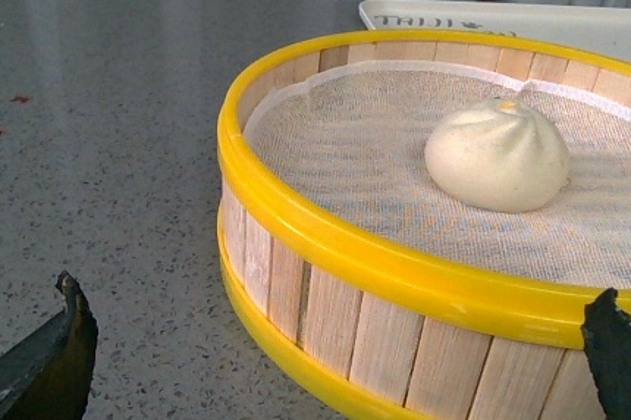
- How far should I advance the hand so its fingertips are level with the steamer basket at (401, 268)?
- 4.6 centimeters
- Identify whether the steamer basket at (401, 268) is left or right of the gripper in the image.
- right
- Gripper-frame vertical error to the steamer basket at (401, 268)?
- 2.3 centimeters down
